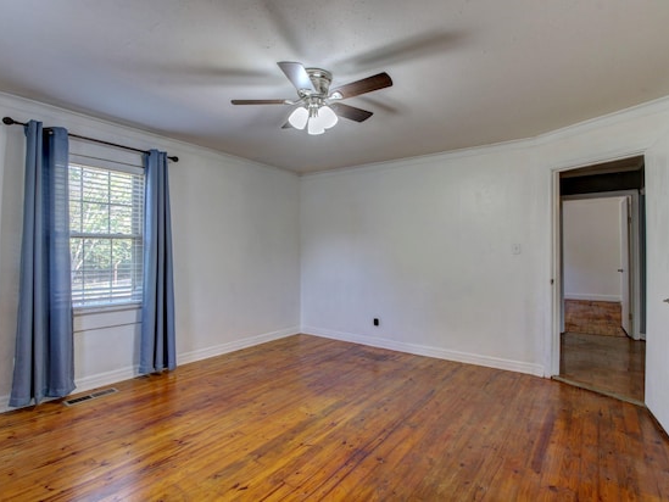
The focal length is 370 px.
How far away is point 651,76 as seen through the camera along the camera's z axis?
250cm

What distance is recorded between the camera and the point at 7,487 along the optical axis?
1.93 m

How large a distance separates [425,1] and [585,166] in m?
2.53

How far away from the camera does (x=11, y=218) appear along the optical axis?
9.37 feet

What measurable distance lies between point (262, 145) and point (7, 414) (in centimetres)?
325

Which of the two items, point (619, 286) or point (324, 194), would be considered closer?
point (324, 194)

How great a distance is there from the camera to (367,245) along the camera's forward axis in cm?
502

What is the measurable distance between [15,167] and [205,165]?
70.2 inches

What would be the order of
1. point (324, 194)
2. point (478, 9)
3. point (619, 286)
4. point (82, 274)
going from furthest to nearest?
1. point (619, 286)
2. point (324, 194)
3. point (82, 274)
4. point (478, 9)

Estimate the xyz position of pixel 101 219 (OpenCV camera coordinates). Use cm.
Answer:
(-215, -29, 338)

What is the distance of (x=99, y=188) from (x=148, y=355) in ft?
5.41

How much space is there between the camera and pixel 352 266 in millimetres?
5156

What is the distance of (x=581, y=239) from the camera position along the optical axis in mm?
9243

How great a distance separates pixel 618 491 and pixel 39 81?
436 centimetres

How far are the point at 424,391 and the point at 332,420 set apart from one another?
101 centimetres

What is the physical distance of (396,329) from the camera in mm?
4748

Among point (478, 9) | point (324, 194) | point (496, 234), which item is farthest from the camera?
point (324, 194)

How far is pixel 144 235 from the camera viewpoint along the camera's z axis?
366 centimetres

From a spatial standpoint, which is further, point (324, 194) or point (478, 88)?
point (324, 194)

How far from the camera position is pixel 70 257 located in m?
3.05

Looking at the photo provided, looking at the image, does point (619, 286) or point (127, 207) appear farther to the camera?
point (619, 286)

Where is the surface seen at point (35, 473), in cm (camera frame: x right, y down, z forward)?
(-169, 126, 206)

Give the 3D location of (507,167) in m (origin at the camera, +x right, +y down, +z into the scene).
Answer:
(1.84, -0.89, 4.00)
